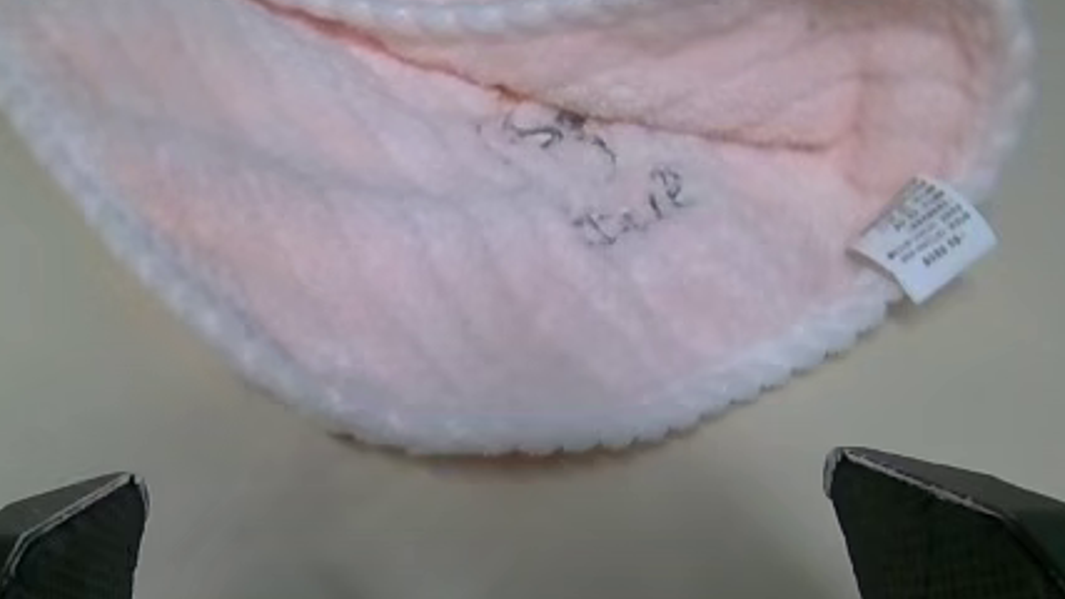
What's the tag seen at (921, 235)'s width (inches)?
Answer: roughly 0.8 in
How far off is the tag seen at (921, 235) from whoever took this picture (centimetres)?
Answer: roughly 20.7 cm
